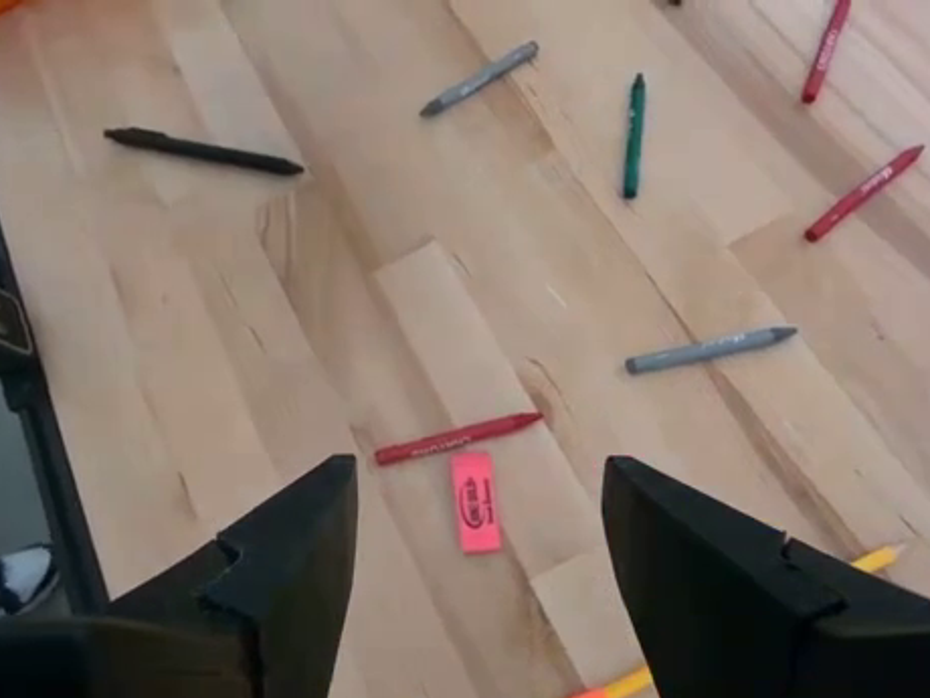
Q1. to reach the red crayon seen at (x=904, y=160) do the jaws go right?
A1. yes

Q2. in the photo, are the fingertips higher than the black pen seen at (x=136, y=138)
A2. no

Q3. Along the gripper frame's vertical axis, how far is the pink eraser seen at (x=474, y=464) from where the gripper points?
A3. down 0.106 meters

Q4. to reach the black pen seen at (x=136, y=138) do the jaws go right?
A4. no

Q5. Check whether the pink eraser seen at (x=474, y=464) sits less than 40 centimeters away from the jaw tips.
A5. yes

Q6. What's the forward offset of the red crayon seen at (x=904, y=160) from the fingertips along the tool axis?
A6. roughly 0.284 meters

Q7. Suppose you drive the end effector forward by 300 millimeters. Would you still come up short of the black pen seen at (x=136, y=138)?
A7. yes

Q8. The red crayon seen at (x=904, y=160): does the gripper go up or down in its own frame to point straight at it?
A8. up

